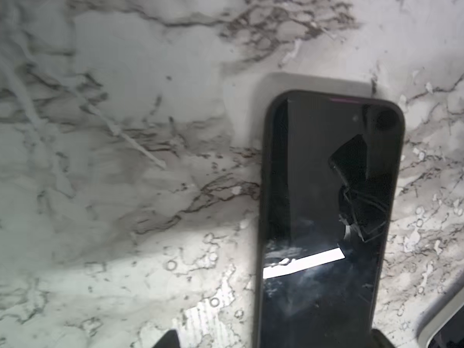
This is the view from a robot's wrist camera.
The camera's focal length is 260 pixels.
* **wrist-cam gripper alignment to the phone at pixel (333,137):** right: 33 mm; up: 56 mm
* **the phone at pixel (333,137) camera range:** 126 mm
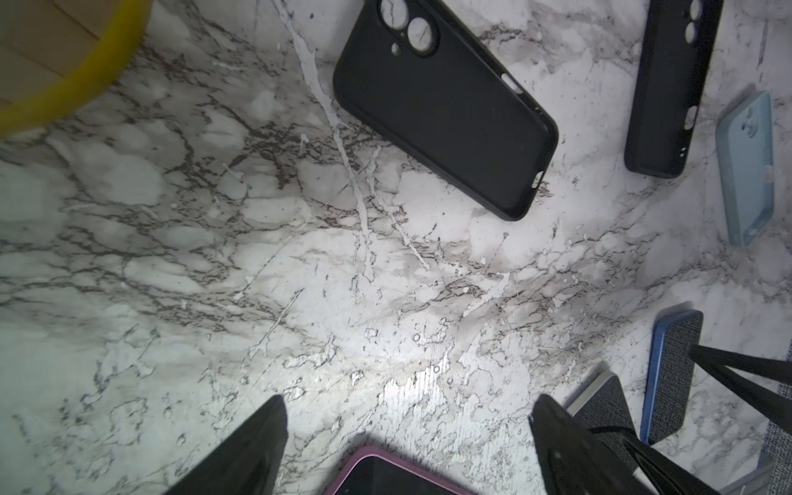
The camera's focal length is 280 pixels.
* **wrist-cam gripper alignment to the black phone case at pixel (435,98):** right: 20 mm; up: 91 mm
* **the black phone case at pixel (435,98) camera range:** 170 mm
